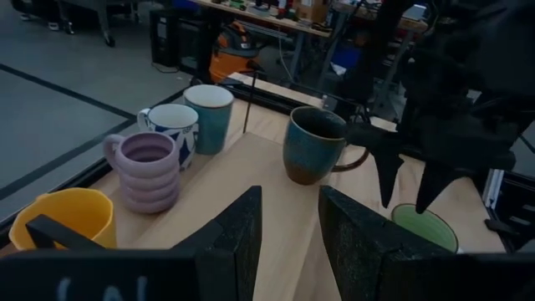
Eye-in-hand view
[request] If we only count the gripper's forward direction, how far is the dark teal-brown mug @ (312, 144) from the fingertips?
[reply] 12 inches.
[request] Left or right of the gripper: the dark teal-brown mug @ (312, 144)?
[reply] Right.
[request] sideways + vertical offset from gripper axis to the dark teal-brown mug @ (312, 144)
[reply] Right: 2 inches, then down: 3 inches.
